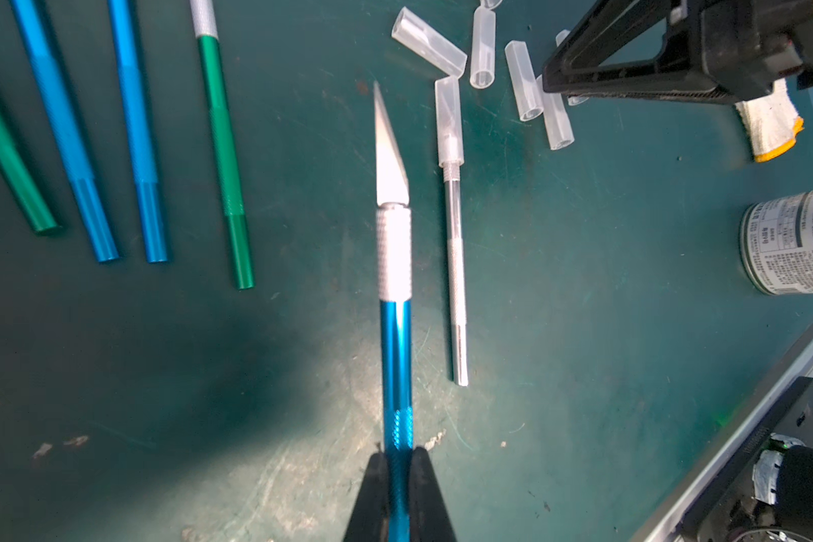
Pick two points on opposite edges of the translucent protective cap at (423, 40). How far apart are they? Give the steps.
Physical span ≈ 4.1 cm
Endpoints: (396, 20), (464, 71)
Span in pixels = √((464 − 396)² + (71 − 20)²) = 85 px
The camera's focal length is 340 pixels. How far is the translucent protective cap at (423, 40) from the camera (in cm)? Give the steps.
Depth = focal length × physical span / span in pixels = 340 × 4.1 / 85 = 16.4 cm
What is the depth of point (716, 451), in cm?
24.3
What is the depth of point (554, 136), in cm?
20.0
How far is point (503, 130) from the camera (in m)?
0.188
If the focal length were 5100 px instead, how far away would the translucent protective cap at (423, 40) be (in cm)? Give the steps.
Depth = focal length × physical span / span in pixels = 5100 × 4.1 / 85 = 246.0 cm
